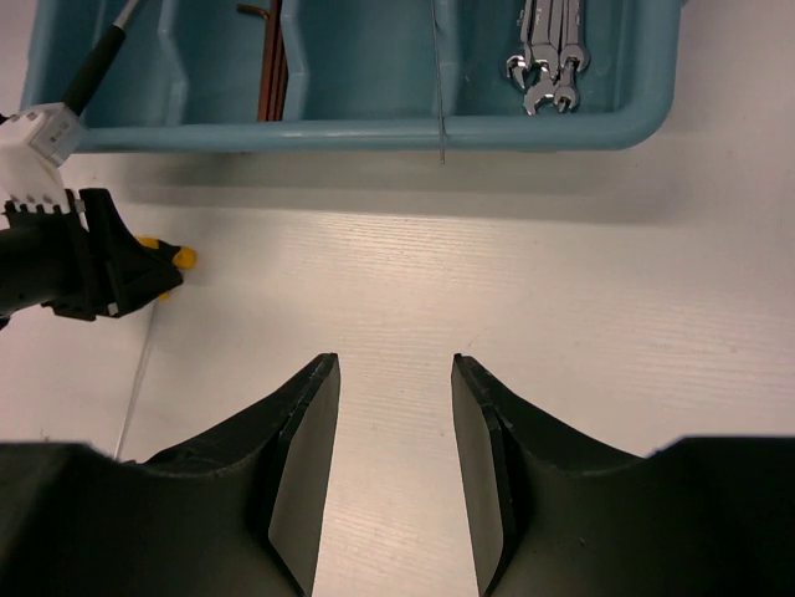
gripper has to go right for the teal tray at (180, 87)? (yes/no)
No.
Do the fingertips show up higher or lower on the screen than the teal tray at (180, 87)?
In the photo, the fingertips appear lower than the teal tray at (180, 87).
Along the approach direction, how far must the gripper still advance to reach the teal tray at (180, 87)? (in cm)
About 32.5 cm, forward only.
